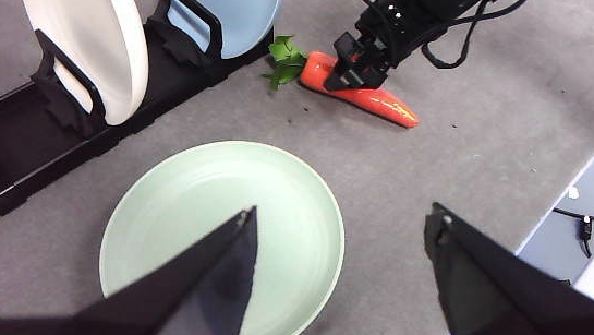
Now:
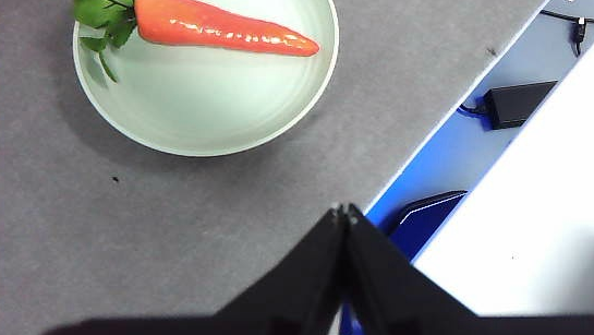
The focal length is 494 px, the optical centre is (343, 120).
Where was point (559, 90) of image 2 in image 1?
hidden
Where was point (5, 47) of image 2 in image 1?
[42, 244]
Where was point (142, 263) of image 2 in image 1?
out of view
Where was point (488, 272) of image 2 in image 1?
out of view
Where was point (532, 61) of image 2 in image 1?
[542, 257]
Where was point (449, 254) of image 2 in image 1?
out of view
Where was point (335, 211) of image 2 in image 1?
on the gripper
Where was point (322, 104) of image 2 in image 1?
[328, 314]
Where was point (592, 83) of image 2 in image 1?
hidden
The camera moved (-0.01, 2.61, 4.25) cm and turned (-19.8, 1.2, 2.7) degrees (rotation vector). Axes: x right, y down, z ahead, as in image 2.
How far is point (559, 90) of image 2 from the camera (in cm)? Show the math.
Same point in image 1: hidden, so can't triangulate
Estimated depth ≈ 42.8 cm
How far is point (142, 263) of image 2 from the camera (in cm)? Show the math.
Same point in image 1: out of view, so can't triangulate
Estimated depth ≈ 34.7 cm
